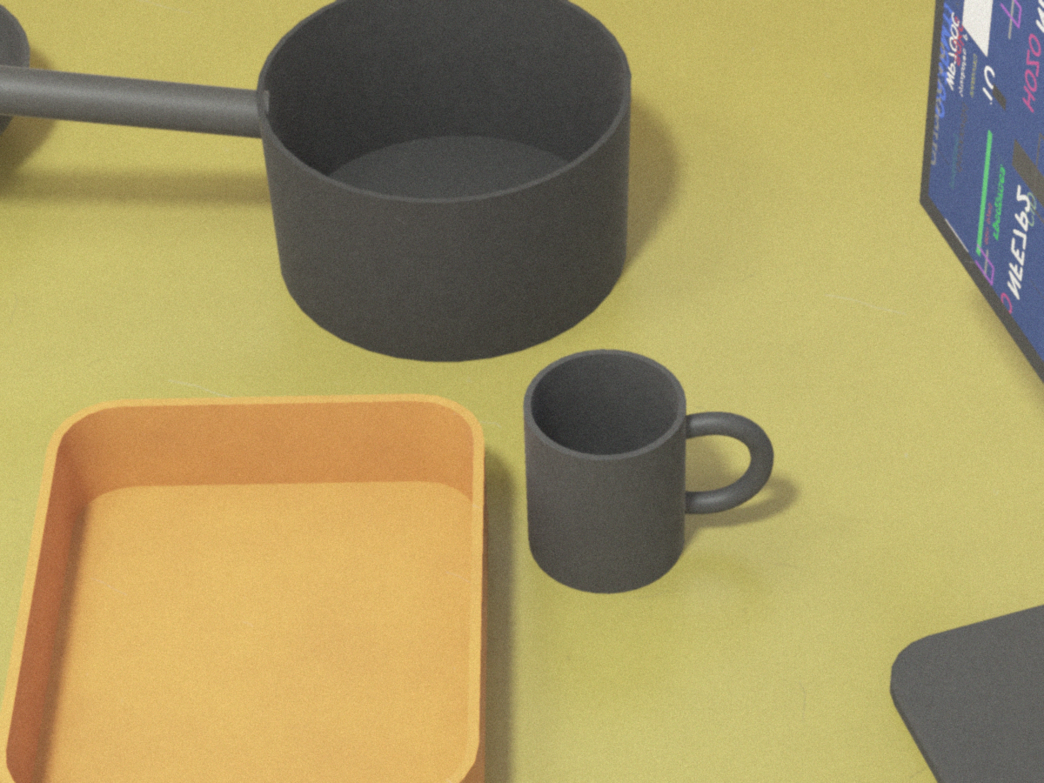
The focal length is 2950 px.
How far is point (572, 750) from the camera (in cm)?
116.7
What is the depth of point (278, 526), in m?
1.259
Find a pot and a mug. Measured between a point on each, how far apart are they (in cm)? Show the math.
Pot: at (417, 137), depth ≈ 145.1 cm
Mug: at (626, 495), depth ≈ 119.1 cm
Gap across the image ≈ 19.1 cm
Depth gap = 145.1 - 119.1 = 26.0 cm
Straight-line distance = √(gap across the image² + depth gap²) = √(19.1² + 26.0²) = 32.3 cm
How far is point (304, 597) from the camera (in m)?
1.228
